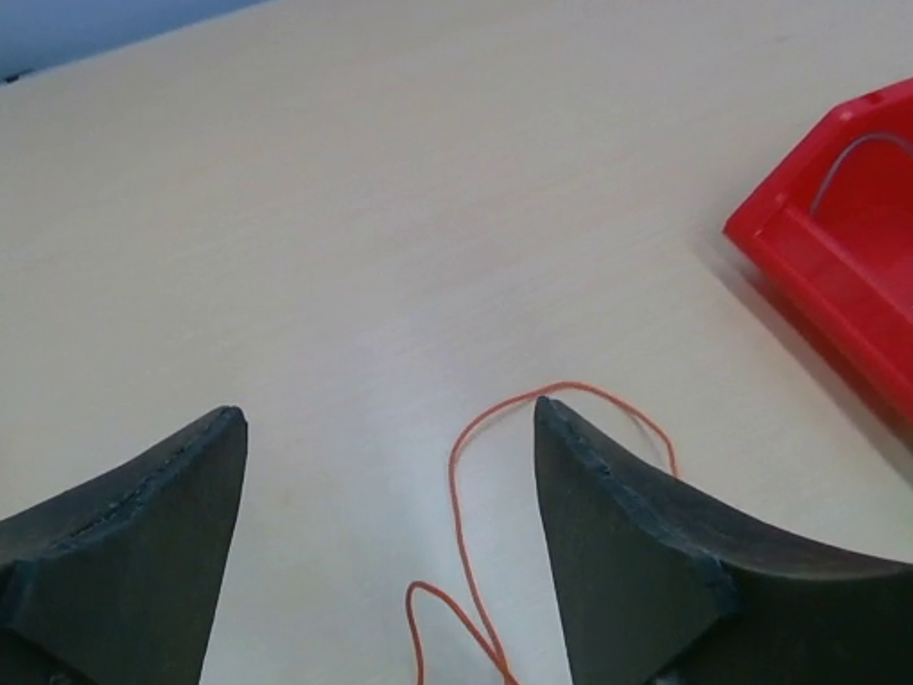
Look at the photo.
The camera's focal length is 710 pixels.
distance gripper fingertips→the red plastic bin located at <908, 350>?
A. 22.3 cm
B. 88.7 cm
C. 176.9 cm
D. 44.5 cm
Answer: A
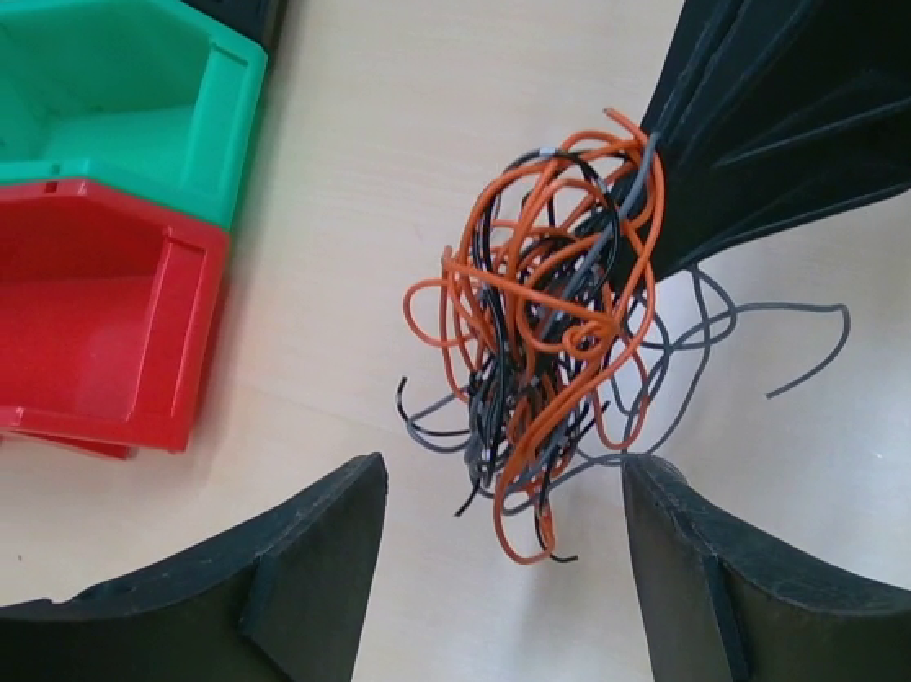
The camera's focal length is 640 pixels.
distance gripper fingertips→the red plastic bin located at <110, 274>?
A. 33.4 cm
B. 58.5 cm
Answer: A
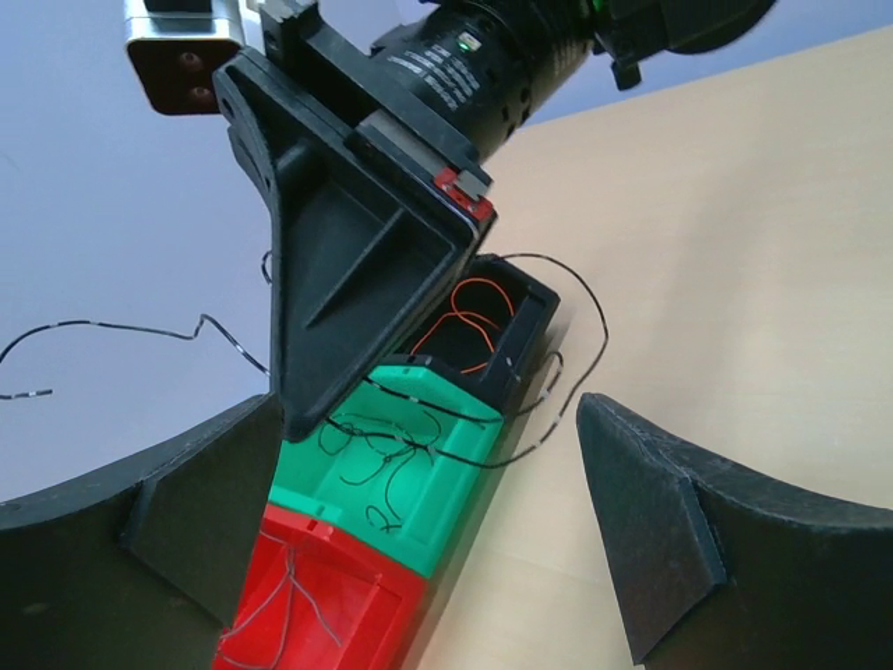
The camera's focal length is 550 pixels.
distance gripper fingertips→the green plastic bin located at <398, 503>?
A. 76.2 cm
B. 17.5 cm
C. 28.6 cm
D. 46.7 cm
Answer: C
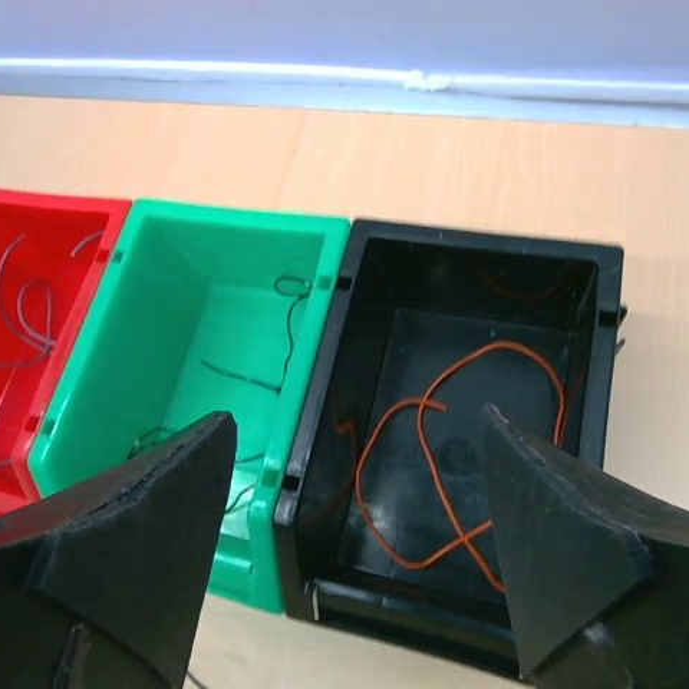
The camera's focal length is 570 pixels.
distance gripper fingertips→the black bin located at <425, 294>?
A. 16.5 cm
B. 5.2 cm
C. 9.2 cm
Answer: A
